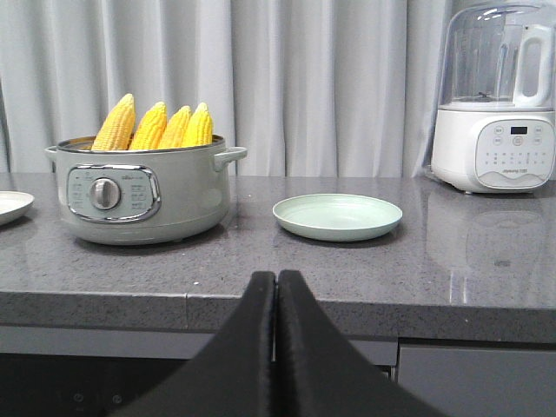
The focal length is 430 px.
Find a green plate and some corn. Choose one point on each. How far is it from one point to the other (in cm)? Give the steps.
Green plate: pixel (336, 215), depth ≈ 69.5 cm
Corn: pixel (159, 128), depth ≈ 70.4 cm
Offset in the image plane ≈ 32.1 cm
Depth offset = 70.4 - 69.5 = 0.9 cm
Distance = √(offset in the image plane² + depth offset²) = √(32.1² + 0.9²) = 32.1 cm
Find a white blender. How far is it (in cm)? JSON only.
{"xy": [495, 104], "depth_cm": 82.6}
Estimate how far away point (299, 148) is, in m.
1.054
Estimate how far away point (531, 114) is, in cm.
80.1
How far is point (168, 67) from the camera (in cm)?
100.2
